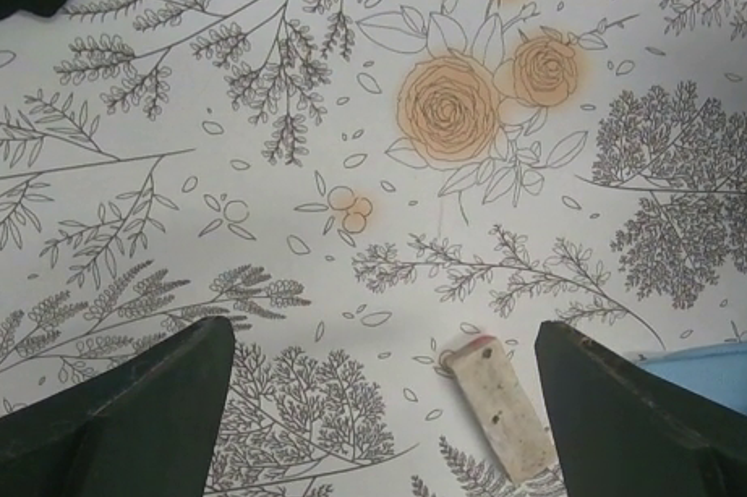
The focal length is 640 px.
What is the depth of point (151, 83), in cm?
21.1
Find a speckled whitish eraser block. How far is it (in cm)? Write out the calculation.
Location: (522, 446)
Edge pixels: (469, 343), (537, 472)
Size in pixels = √((537 - 469)² + (472 - 343)²) = 146 px
True size ≈ 5.6 cm
Depth = focal length · true size / size in pixels = 640 · 5.6 / 146 = 24.5 cm
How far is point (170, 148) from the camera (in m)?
0.214
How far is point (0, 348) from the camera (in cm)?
20.7
